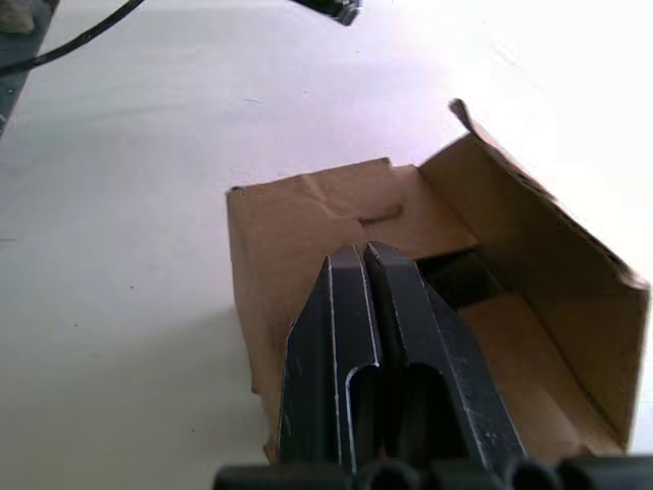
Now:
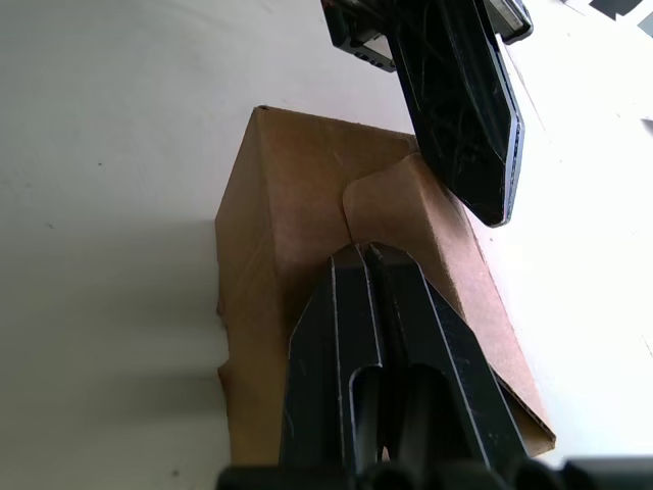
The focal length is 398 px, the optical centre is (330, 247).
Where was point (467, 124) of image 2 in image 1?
moved
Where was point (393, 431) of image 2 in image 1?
on the gripper
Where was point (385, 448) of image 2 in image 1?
on the gripper
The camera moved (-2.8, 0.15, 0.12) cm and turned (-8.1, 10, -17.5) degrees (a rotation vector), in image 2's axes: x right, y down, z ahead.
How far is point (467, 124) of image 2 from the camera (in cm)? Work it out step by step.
In image 1: it moved, so can't triangulate
Estimated depth ≈ 10.4 cm
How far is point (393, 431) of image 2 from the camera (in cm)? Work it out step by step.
In image 1: it moves with the camera, so can't triangulate
Estimated depth ≈ 6.3 cm
